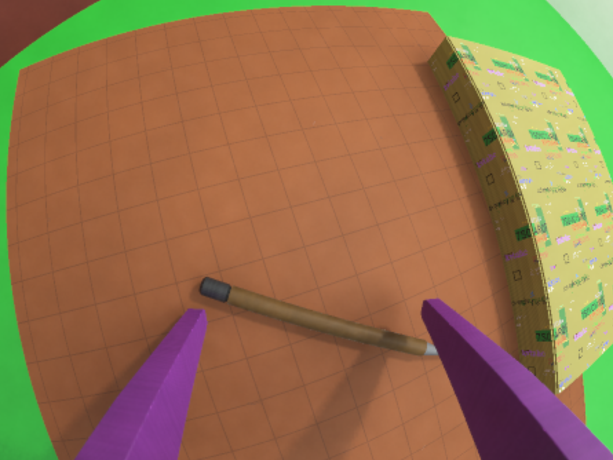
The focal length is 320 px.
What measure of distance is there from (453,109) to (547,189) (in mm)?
69

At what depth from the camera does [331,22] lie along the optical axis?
0.549ft

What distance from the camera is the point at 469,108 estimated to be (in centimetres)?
15.4

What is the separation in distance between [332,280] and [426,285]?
4.3cm

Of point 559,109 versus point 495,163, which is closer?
point 495,163

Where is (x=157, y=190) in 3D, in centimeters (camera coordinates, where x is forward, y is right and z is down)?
(11.9, -5.9, -1.6)

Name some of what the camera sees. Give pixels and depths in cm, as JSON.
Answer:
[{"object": "pen", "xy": [313, 318], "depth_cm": 11.3}, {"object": "book", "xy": [543, 205], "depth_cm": 13.4}]

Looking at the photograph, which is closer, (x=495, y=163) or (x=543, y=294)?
(x=543, y=294)

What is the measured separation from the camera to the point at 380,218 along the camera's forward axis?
0.137m

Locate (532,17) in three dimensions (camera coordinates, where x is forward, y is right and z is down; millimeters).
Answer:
(267, 280, -253)

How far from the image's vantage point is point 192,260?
0.115m

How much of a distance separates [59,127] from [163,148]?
0.057 metres

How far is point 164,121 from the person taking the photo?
0.417 feet

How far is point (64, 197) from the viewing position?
10.8 centimetres

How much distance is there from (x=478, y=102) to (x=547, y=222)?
0.071 metres

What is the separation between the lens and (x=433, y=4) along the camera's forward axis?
205 millimetres

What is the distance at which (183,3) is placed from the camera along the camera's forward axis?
15.1 cm

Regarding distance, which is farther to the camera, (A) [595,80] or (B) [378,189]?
(A) [595,80]
